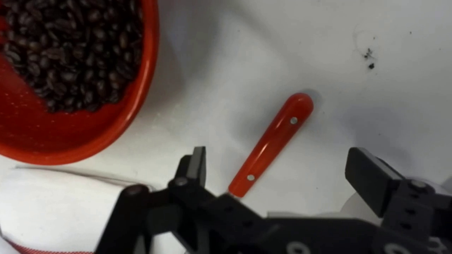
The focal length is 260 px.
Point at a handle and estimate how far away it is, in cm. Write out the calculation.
Pixel: (271, 144)
Endpoints: (260, 138), (279, 152)
Size in pixels = sqrt((279 - 260)**2 + (152 - 138)**2) = 24 px
Physical size ~ 1.7 cm
Distance = focal length * physical size / size in pixels = 260 * 1.7 / 24 = 18.4 cm
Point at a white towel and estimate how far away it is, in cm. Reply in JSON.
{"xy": [60, 208], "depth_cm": 22.9}
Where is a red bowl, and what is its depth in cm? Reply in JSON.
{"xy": [141, 95], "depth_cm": 13.7}
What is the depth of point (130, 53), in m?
0.169
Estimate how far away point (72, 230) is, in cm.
23.1
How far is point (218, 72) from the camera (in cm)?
17.8
